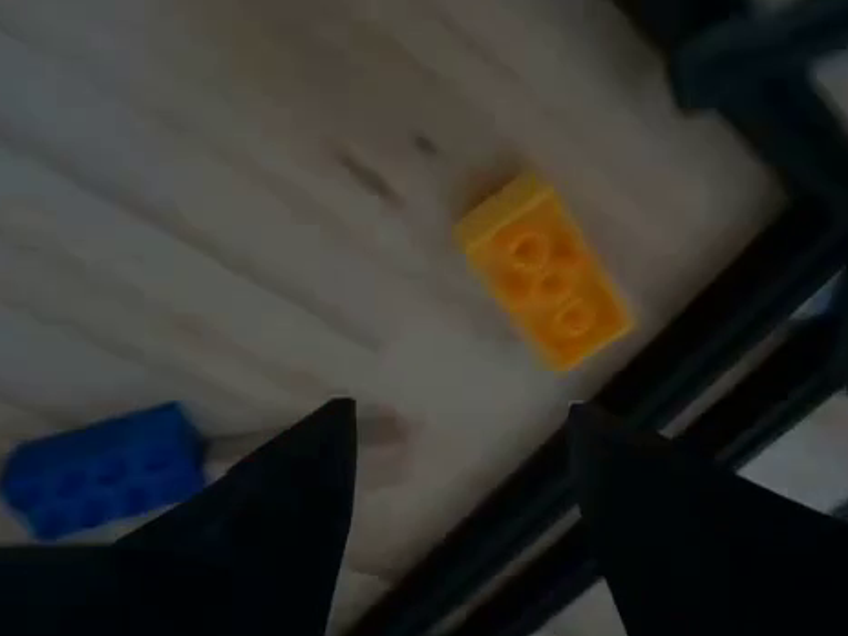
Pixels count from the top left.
(1) As a shutter curtain closes across the frame starting from the left, which is hidden last, the yellow-orange brick at (519, 236) or the blue brick at (88, 476)?
Solution: The yellow-orange brick
(2) If you widened the canvas to add room next to the yellow-orange brick at (519, 236) on the side away from the blue brick at (88, 476), which edge would you extend, left or right?
Solution: Right
